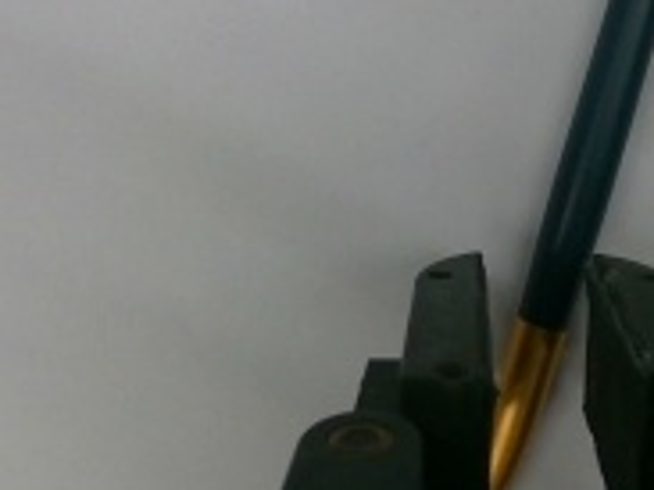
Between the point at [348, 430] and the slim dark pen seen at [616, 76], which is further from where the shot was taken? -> The slim dark pen seen at [616, 76]
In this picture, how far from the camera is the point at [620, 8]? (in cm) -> 9.6 cm
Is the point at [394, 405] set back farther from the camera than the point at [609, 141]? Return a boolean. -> False
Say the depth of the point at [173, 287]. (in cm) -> 11.8 cm
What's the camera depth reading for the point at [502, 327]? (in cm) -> 10.9 cm
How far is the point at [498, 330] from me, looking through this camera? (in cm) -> 10.9 cm
